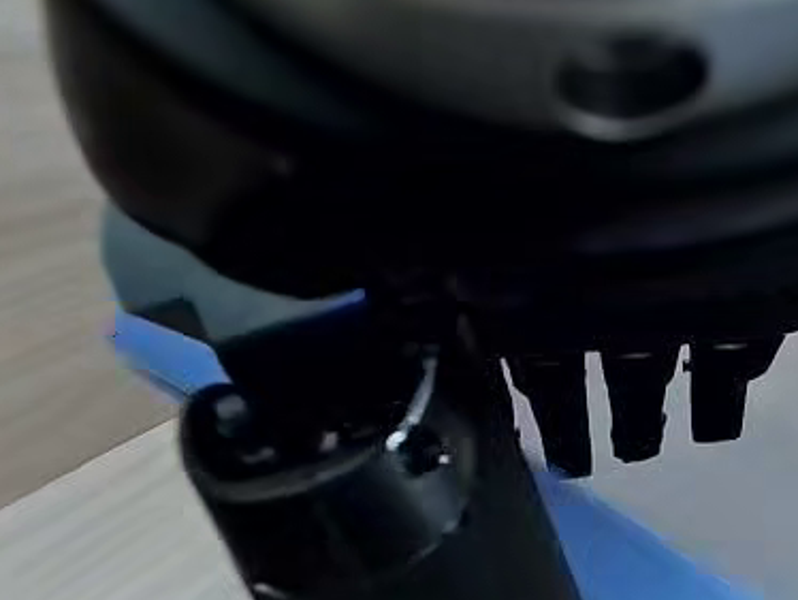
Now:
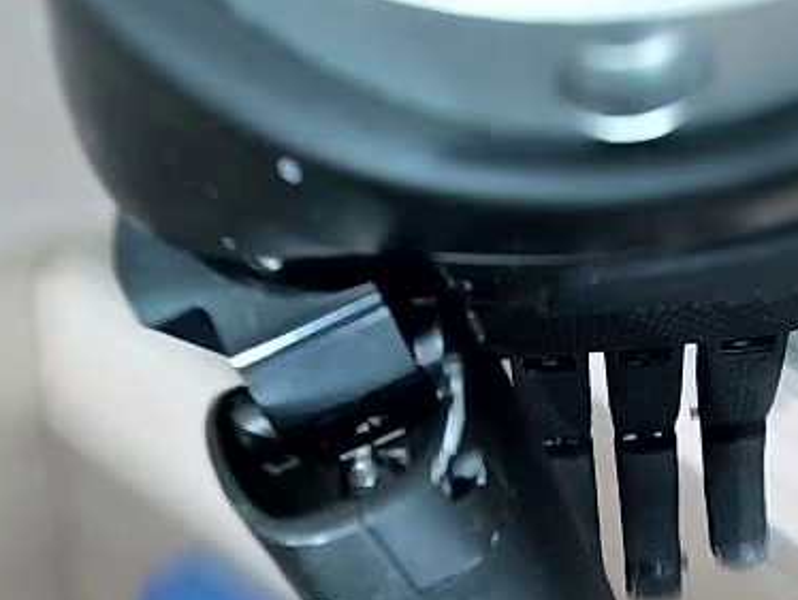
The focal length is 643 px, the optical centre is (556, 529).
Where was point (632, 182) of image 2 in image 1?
moved
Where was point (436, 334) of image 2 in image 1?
moved
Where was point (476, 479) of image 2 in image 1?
moved
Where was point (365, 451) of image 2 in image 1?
moved
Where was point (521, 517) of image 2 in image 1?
on the gripper
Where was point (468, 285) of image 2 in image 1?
on the gripper
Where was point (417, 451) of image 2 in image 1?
moved
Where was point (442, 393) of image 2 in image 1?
moved
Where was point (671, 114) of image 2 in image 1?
moved
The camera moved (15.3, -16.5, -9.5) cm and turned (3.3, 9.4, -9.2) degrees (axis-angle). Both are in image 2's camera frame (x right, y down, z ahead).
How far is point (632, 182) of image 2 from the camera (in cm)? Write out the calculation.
Same point in image 1: it moved, so can't triangulate
Depth by eye ≈ 4.4 cm
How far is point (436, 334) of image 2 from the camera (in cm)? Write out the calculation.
Same point in image 1: it moved, so can't triangulate
Depth by eye ≈ 5.6 cm
